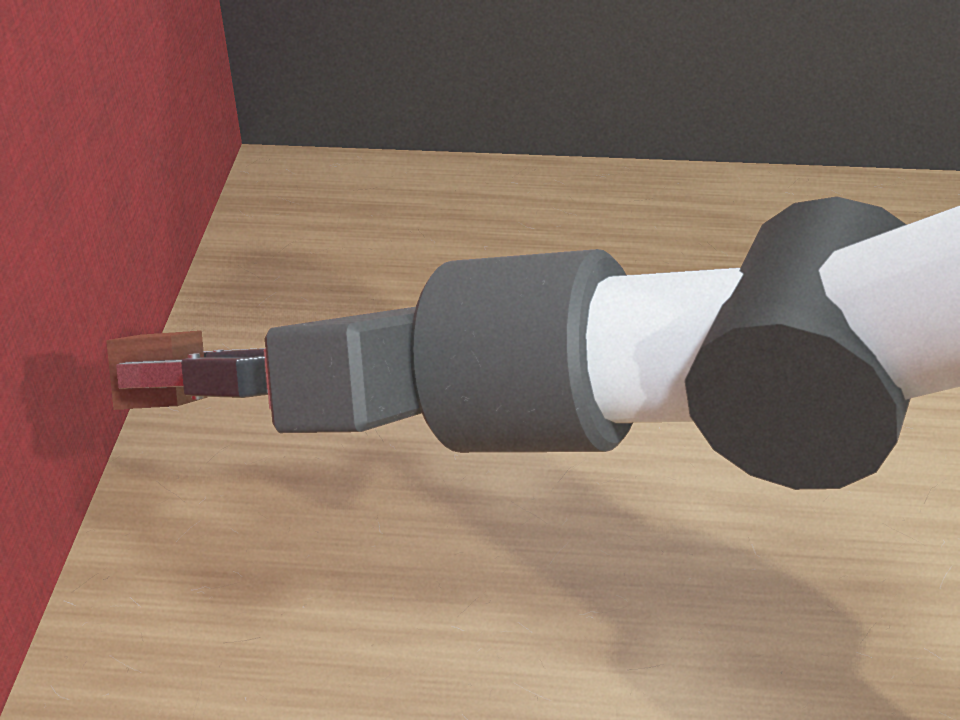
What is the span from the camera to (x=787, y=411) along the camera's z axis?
396 mm

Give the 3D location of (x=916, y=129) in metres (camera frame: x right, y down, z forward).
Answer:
(0.307, -0.162, 0.906)

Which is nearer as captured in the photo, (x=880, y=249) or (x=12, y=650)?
(x=880, y=249)

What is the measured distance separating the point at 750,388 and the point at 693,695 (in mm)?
252

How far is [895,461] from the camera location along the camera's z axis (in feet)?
2.331

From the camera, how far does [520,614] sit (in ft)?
2.086

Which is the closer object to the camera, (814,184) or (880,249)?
(880,249)

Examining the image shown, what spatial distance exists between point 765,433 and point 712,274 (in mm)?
57

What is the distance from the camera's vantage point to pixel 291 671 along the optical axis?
612mm

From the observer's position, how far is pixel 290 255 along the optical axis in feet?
2.818

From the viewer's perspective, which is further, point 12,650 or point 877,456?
point 12,650

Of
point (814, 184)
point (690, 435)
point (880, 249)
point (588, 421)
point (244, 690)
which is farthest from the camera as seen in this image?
point (814, 184)

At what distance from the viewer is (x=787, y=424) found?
0.399 metres

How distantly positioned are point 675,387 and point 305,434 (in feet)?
1.164

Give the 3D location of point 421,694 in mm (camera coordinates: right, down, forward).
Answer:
(-27, 156, 602)

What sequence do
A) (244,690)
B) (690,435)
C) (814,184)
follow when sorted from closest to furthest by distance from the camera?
(244,690) < (690,435) < (814,184)

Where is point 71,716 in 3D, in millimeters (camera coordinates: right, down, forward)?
(-189, 165, 595)

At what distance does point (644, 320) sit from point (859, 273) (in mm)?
72

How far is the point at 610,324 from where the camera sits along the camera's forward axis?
0.425 m

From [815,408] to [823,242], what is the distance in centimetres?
5.4

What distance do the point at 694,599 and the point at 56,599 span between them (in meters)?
0.319

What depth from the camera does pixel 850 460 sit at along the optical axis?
1.302ft

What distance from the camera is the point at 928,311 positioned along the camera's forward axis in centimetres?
35.7
